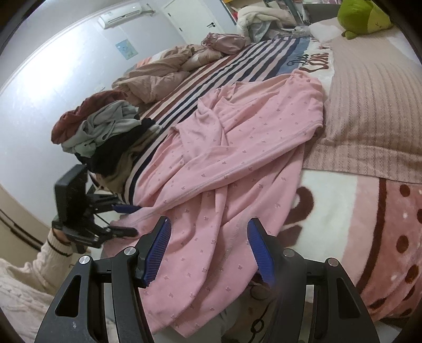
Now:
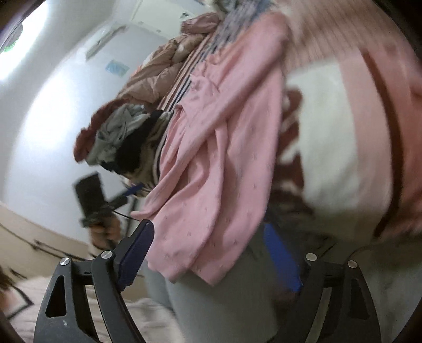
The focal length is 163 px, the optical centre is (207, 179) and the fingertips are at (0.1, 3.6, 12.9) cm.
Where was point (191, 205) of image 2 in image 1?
[173, 264]
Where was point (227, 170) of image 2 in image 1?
[218, 243]
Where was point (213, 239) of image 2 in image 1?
[192, 303]
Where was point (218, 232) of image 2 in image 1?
[198, 298]
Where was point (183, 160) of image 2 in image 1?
[170, 203]
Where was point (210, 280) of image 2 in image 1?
[185, 334]
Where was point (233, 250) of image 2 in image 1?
[208, 314]
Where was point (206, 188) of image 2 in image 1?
[191, 252]
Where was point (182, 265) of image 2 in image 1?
[164, 323]
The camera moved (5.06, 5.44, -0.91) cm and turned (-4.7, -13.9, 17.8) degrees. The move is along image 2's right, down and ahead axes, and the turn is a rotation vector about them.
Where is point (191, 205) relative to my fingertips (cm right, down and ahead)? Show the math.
Match in image 1: (173, 264)
Lens distortion: significant, but it mostly cancels in the depth
Corrected for the turn = (173, 264) rotated by (4.7, 13.9, -17.8) degrees = (237, 248)
Parallax in x = 237 - 191 = 46 px
Pixels from centre = 237 - 207 = 30 px
Depth = (focal length · move right - pixels from centre · move ahead) / parallax = (163 · 5.06 - 30 · (-0.91)) / 46 = (824.78 - (-27.3)) / 46 = 852.08 / 46 = 18.5 cm
Right of the camera ≈ -1.9 cm
Down from the camera ≈ 3.1 cm
Offset = (right, down, depth) - fingertips = (-1.9, 3.1, 18.5) - (0.1, 3.6, 12.9) = (-2.0, -0.5, 5.6) cm
Between the fingers? no
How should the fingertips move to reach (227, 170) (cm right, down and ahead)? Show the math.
Match in image 1: (218, 243)
Lens distortion: small
Corrected for the turn = (218, 243) rotated by (4.7, 13.9, -17.8) degrees = (276, 219)
Parallax in x = 276 - 227 = 49 px
Pixels from centre = 276 - 207 = 69 px
Depth = (focal length · move right - pixels from centre · move ahead) / parallax = (163 · 5.06 - 69 · (-0.91)) / 49 = (824.78 - (-62.79)) / 49 = 887.57 / 49 = 18.1 cm
Right of the camera = (x - centre x) · depth / focal length = (227 - 207) · 18.1 / 163 = 2.2 cm
Down from the camera = (y - centre y) · depth / focal length = (170 - 179) · 18.1 / 163 = -1.0 cm
Offset = (right, down, depth) - fingertips = (2.2, -1.0, 18.1) - (0.1, 3.6, 12.9) = (2.1, -4.6, 5.2) cm
Between the fingers? no
